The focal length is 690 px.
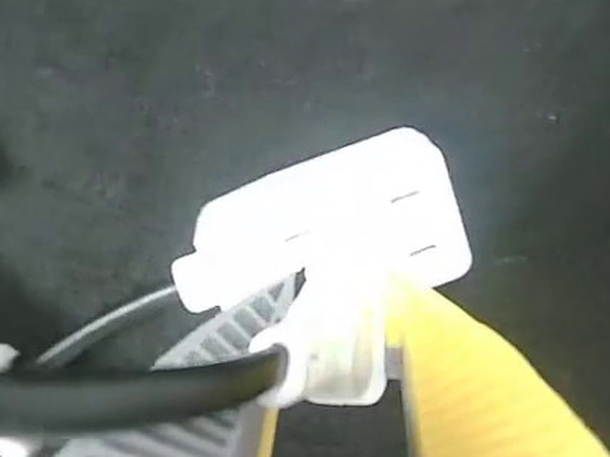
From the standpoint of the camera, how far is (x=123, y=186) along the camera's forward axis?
0.141m

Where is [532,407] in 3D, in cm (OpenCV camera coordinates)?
(3.1, 2.5, 9.5)

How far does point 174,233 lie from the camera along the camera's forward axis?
0.145 metres

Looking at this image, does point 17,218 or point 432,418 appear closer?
point 432,418

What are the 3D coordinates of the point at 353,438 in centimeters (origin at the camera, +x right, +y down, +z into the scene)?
(1.1, 4.8, 16.3)

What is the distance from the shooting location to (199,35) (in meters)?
0.133

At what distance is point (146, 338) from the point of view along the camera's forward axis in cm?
15.1

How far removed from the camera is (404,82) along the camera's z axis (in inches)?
5.46

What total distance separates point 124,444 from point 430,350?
48 millimetres

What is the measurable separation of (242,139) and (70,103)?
1.31 inches

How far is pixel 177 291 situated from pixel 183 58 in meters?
0.048

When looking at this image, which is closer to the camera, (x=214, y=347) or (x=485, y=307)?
(x=214, y=347)

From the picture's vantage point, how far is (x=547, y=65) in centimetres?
14.0

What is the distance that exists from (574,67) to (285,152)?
0.208ft

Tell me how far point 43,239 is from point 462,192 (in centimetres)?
8.7

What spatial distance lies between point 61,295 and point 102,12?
58mm

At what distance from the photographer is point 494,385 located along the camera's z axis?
0.100m

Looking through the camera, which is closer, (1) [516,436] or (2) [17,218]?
(1) [516,436]

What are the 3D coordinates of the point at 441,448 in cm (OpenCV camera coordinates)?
(1.7, 2.8, 8.9)

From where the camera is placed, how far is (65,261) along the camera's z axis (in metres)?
0.145

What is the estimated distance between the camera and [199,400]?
0.294 ft
